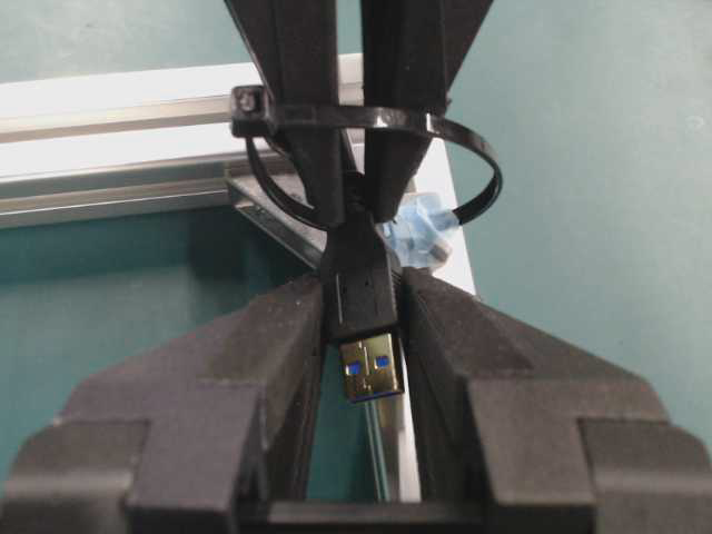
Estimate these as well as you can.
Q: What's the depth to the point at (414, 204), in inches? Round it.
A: 7
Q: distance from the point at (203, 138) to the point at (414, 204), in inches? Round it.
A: 2
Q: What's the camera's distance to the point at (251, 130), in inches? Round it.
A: 5
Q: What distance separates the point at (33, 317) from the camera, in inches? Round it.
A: 8
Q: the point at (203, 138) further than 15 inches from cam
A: no
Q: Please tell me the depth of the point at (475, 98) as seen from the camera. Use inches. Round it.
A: 9
